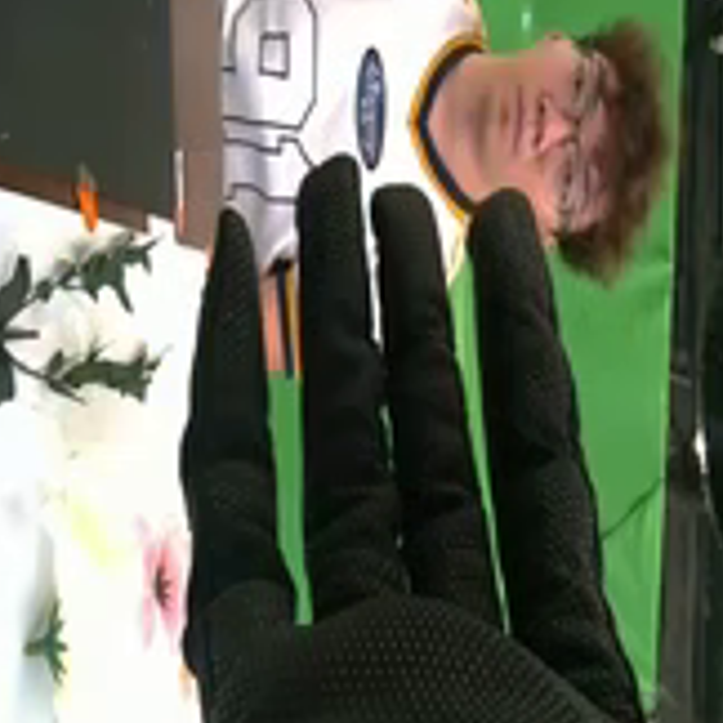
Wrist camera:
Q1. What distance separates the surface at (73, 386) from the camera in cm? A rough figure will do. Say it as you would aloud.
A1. Twenty-five centimetres

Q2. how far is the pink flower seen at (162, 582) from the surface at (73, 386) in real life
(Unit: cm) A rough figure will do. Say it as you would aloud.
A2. Eleven centimetres

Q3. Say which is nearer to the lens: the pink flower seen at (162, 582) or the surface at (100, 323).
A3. The surface at (100, 323)

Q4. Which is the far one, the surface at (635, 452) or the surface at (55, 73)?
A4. The surface at (635, 452)

